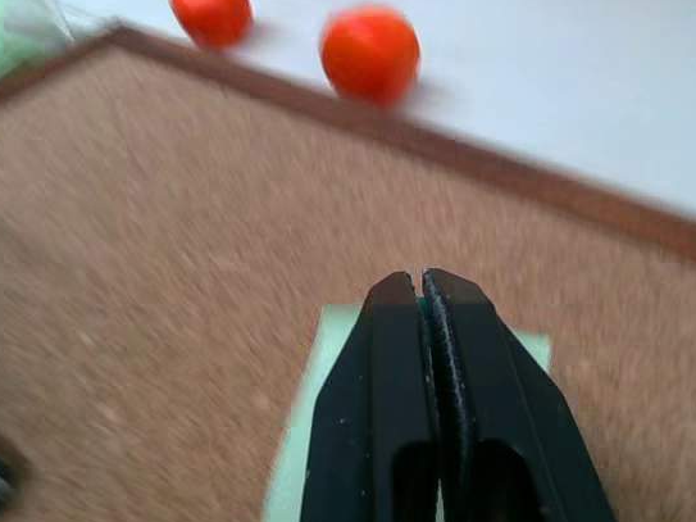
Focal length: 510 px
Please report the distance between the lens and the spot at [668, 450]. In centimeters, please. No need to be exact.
about 11 cm
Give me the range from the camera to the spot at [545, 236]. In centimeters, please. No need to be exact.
about 15 cm
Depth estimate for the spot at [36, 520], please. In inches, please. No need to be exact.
about 4 in
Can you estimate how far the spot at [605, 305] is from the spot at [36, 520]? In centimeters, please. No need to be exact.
about 14 cm
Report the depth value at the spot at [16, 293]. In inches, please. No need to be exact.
about 6 in
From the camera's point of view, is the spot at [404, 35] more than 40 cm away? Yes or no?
no
